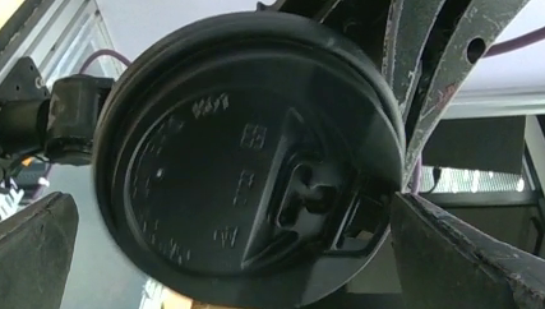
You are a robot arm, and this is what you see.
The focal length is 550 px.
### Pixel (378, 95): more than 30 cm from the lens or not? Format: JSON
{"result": false}

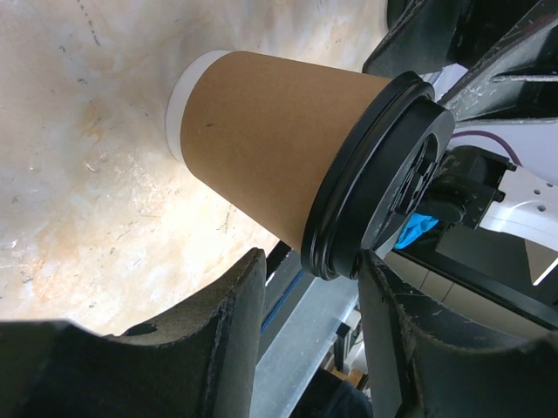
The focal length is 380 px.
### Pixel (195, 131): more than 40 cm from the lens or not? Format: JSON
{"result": false}

